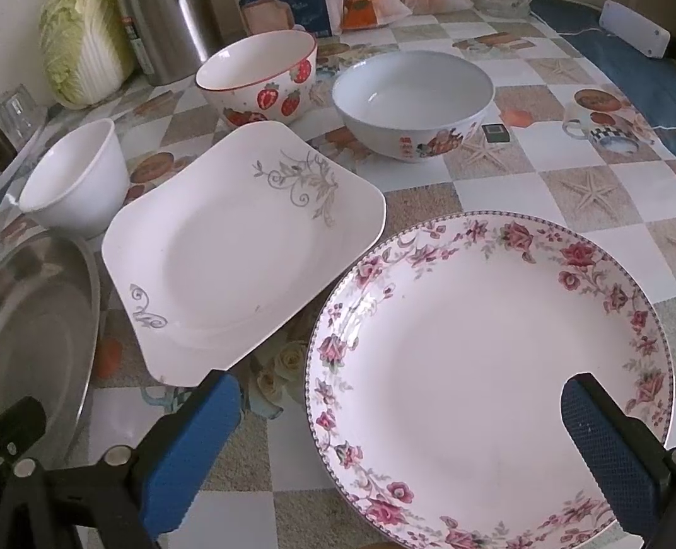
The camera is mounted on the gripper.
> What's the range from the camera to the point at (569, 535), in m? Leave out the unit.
0.11
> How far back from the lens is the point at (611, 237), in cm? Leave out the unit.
21
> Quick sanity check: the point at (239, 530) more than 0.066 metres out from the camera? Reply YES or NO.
YES.
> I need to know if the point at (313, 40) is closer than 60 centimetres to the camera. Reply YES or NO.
YES.
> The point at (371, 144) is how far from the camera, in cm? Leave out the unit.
25
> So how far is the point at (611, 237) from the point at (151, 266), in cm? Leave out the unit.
32
